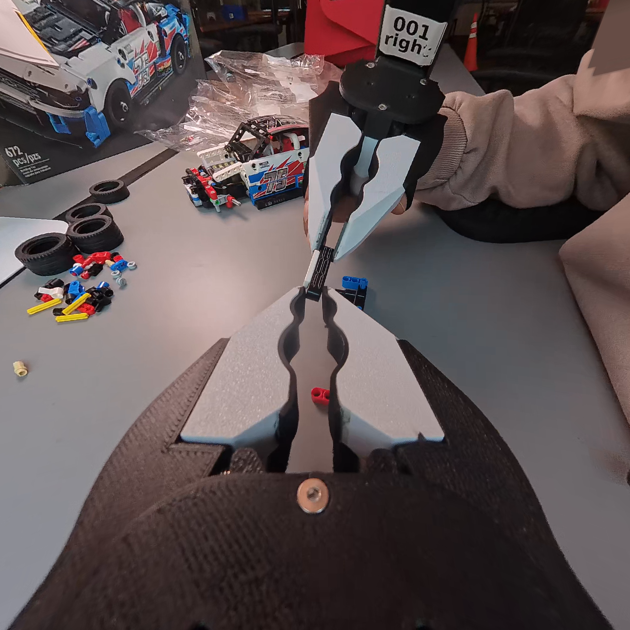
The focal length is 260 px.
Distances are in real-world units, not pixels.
[INFO] point-to-point distance point (627, 337)–point (478, 451): 0.190 m
[INFO] deeper of point (421, 50) and point (545, 134): point (545, 134)
[INFO] nearer item, point (163, 303) vs point (478, 451): point (478, 451)
[INFO] which nearer point (627, 337) vs point (430, 218): point (627, 337)
[INFO] point (402, 284) observed depth: 0.247 m
[INFO] point (402, 284) distance from point (430, 218): 0.127 m
